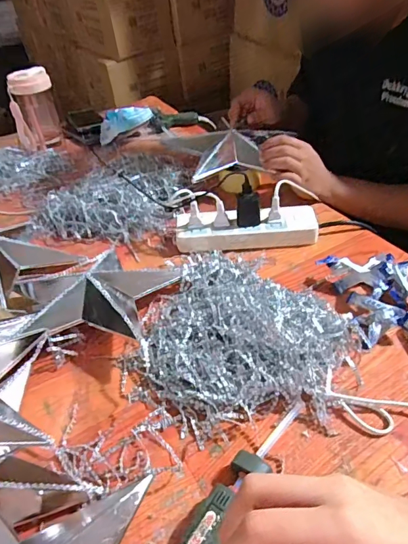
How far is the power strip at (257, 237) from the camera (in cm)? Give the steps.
Edges: (175, 234), (318, 225)
Real size ≈ 23.1 cm
Size in the image = √((318 - 175)² + (234 - 225)²) = 143 px
Focal length ≈ 420 px
Distance = focal length · real size / size in the image = 420 · 23.1 / 143 = 67.8 cm
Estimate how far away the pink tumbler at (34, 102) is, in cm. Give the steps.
Edges: (25, 68), (42, 148)
Real size ≈ 18.4 cm
Size in the image = √((42 - 25)² + (148 - 68)²) = 82 px
Distance = focal length · real size / size in the image = 420 · 18.4 / 82 = 94.2 cm
